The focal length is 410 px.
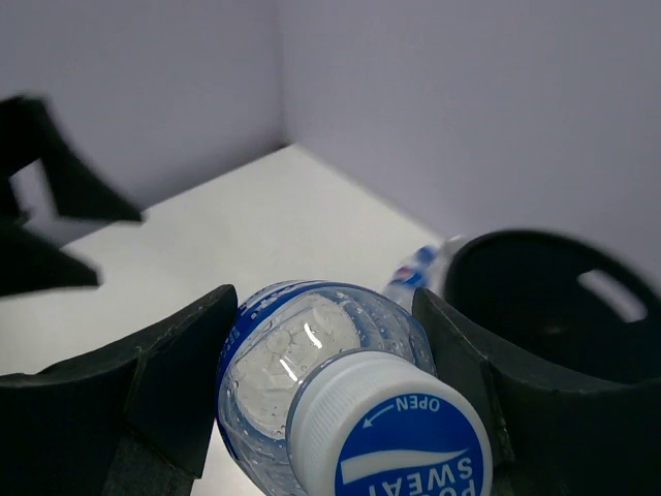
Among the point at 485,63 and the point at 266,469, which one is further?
the point at 485,63

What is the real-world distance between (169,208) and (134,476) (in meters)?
0.786

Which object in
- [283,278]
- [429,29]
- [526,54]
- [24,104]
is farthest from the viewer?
[283,278]

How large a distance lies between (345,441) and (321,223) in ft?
2.268

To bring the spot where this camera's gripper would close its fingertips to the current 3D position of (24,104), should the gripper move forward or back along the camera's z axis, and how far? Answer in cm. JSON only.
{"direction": "forward", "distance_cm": 14.1}

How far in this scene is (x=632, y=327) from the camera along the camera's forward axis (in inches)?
14.60

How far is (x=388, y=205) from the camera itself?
0.801 m

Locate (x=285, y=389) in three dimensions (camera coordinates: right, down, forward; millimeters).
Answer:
(-14, 37, 105)

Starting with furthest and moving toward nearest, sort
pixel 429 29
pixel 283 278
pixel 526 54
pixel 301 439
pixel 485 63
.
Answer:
pixel 283 278, pixel 429 29, pixel 485 63, pixel 526 54, pixel 301 439

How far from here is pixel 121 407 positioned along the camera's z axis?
2.93 inches

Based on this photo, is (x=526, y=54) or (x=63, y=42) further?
(x=63, y=42)

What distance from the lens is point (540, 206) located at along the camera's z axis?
580 mm

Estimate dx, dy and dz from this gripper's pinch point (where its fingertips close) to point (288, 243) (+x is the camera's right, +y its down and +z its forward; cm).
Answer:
(-8.5, -2.2, 57.8)

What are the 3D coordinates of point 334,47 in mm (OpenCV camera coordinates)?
(-10, -369, 751)

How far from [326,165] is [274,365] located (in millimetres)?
816

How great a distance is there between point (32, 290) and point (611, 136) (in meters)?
0.577

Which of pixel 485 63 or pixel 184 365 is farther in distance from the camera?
pixel 485 63

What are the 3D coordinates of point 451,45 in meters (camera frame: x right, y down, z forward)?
(0.158, -0.281, 0.569)

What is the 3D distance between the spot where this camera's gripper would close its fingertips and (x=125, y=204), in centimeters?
26.8

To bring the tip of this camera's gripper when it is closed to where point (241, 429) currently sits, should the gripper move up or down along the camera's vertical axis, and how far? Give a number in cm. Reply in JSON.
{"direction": "down", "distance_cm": 3.0}

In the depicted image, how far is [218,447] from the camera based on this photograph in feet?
1.581

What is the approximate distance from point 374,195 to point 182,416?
0.744 meters

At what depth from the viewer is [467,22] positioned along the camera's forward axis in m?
0.535

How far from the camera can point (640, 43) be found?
0.407 m

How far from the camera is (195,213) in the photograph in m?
0.786

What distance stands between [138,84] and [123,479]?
0.792 m

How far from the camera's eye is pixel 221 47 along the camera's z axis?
78.4 cm
